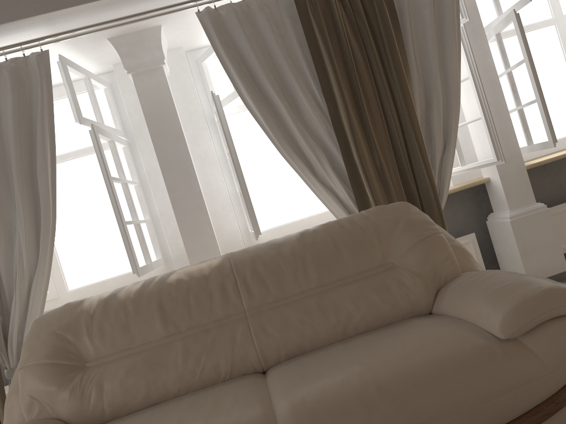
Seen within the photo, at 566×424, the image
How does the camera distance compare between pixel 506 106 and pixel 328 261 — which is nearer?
pixel 328 261

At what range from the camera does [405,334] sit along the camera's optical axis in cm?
169

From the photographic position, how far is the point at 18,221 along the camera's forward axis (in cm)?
258

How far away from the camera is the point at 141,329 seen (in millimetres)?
1910

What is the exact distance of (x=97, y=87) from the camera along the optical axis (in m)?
3.46

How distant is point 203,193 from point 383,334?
181 cm

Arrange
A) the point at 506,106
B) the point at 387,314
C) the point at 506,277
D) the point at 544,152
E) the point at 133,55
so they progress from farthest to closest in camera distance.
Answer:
the point at 544,152 > the point at 506,106 > the point at 133,55 > the point at 387,314 > the point at 506,277

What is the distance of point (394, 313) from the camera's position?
1921 millimetres

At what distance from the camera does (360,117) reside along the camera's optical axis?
2737mm

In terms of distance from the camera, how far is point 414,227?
81.0 inches

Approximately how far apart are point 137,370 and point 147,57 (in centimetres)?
197

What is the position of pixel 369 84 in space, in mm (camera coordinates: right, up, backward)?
(491, 723, -2780)

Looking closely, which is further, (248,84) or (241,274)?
(248,84)

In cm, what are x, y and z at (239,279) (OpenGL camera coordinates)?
(-18, -27, -199)

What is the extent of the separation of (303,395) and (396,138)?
1727 millimetres

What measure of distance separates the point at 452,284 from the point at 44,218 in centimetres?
206

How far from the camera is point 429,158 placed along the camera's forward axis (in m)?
2.74

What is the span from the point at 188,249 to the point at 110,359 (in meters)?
1.21

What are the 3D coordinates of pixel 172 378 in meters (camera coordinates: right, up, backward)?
(-0.41, -0.62, -1.81)

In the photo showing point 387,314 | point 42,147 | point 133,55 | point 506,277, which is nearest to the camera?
point 506,277

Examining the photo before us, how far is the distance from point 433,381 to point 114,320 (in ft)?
3.98

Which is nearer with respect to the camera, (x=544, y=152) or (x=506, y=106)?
(x=506, y=106)

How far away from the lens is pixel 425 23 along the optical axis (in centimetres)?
286
